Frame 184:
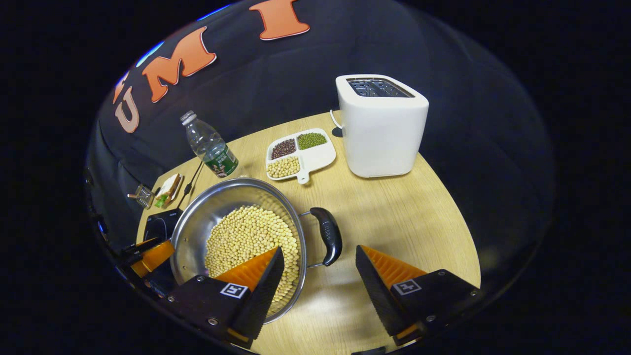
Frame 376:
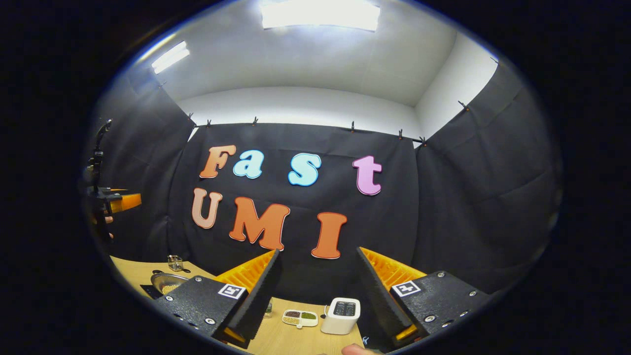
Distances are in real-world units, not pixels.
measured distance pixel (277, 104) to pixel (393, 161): 1.32 m.
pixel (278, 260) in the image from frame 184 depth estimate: 0.12 m.
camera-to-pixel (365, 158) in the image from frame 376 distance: 0.71 m.
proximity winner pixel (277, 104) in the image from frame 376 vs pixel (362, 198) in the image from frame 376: Pixel (362, 198) in the image from frame 376.
